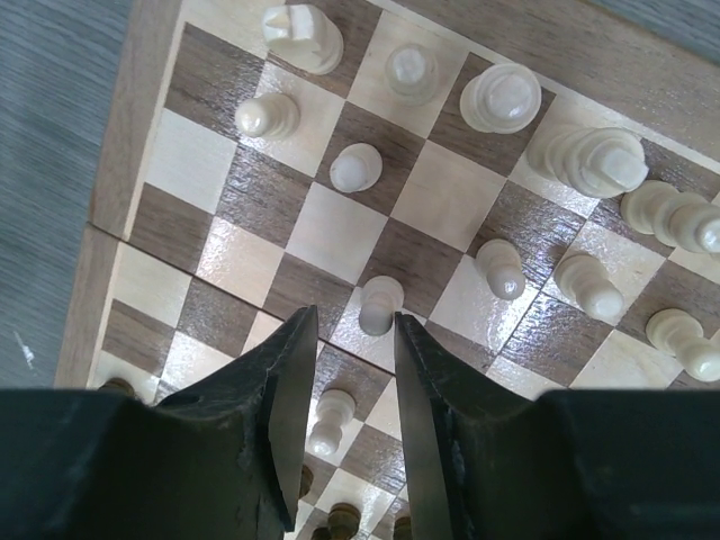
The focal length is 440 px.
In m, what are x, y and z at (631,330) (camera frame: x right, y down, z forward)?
(0.098, 0.022, 0.159)

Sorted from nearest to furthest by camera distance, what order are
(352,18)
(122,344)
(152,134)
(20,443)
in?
(20,443), (352,18), (152,134), (122,344)

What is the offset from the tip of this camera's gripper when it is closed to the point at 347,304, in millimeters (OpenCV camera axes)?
(-3, -4, 24)

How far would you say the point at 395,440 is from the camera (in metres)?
0.19

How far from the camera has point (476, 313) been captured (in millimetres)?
166

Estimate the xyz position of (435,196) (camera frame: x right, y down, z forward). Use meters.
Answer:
(0.026, -0.026, 0.155)

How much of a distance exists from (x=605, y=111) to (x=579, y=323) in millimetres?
73

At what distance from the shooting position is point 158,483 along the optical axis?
0.140ft

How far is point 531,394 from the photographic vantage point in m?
0.17

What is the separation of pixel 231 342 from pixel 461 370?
12.3cm

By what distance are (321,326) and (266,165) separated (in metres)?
0.07

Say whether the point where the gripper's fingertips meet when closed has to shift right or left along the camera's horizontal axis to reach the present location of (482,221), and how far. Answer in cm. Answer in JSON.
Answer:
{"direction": "right", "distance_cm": 4.5}

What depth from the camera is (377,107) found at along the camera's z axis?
148 mm

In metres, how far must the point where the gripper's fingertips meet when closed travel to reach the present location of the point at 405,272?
0.03

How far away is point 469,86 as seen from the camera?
134mm

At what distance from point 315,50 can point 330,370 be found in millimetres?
121

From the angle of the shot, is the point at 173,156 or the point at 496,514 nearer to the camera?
the point at 496,514

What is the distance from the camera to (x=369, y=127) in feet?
0.49

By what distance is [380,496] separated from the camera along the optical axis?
0.669 ft

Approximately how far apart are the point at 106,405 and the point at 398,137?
13.3cm

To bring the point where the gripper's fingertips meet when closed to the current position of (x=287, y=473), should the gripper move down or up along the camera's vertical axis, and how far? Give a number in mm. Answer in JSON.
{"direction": "down", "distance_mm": 26}

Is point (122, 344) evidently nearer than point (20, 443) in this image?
No

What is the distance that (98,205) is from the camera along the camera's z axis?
0.18 meters

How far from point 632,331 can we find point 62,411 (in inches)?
6.89

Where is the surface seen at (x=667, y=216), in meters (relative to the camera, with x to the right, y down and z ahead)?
(0.084, -0.015, 0.119)

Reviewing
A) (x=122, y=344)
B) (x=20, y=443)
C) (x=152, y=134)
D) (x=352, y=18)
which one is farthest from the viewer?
(x=122, y=344)

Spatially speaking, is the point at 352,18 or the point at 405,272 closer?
the point at 352,18
